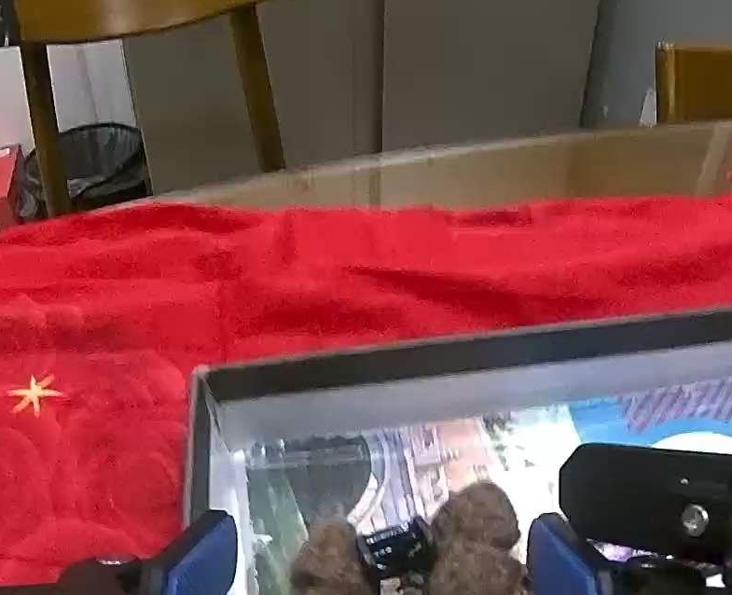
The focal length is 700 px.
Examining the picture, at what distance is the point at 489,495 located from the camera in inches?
6.20

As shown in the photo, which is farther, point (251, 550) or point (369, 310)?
point (369, 310)

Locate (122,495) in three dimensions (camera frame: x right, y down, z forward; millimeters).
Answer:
(-79, 63, 210)

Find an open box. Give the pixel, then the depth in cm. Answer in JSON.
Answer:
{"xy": [572, 347], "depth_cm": 21.5}

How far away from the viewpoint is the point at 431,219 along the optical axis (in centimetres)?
31.4

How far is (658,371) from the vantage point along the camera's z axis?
226 millimetres

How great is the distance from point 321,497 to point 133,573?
4.17 inches

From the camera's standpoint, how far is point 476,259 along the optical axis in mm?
287

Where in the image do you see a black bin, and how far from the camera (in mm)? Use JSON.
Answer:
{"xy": [101, 160], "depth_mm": 1375}

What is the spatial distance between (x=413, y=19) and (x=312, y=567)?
123.0 cm

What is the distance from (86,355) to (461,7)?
1.174 m

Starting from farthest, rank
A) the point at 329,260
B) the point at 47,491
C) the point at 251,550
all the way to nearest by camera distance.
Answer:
the point at 329,260 → the point at 47,491 → the point at 251,550

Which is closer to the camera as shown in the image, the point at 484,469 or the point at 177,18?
the point at 484,469

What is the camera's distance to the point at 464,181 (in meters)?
0.372

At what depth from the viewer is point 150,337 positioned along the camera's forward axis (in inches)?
10.18

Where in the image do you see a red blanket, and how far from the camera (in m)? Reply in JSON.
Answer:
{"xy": [12, 356], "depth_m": 0.252}

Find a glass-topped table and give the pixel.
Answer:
(572, 160)

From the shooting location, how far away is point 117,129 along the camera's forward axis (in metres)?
1.434

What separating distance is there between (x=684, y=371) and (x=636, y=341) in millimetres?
27

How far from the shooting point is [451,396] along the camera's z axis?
215 millimetres

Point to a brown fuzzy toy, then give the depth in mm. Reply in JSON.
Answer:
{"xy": [469, 571], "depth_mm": 146}

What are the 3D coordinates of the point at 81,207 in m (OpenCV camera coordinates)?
(-0.554, -0.184, 1.283)
